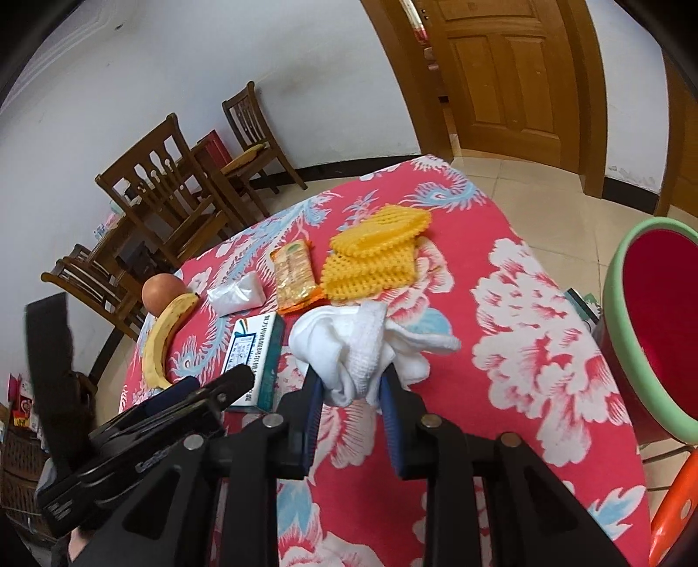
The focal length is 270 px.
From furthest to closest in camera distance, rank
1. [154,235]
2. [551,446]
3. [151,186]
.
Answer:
[154,235] > [151,186] > [551,446]

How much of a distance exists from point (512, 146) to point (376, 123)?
0.781 metres

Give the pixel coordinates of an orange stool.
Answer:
[676, 515]

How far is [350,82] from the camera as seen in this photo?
1044 millimetres

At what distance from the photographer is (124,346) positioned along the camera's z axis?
5.795ft

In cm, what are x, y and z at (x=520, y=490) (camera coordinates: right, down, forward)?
(4.3, 4.7, 4.5)

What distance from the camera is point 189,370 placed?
26.3 cm

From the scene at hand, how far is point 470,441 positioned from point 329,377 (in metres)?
0.058

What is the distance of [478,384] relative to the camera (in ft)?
0.486

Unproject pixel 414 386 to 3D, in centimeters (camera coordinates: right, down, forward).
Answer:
(4.2, 5.3, 16.5)

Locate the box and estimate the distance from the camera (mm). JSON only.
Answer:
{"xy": [258, 349], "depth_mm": 211}

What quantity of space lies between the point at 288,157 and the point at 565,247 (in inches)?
71.85

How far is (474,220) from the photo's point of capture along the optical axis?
0.767ft

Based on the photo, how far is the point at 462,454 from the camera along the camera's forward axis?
61mm

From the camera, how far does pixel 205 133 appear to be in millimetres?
1760

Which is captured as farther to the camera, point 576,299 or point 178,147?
point 178,147

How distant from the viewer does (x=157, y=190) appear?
81.0 cm

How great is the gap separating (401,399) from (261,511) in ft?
0.203

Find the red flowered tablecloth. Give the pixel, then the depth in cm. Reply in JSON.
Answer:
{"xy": [524, 349], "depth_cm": 14.8}

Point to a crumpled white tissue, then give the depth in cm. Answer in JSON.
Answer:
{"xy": [362, 340], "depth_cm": 10.8}

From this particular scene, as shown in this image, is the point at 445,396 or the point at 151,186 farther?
the point at 151,186
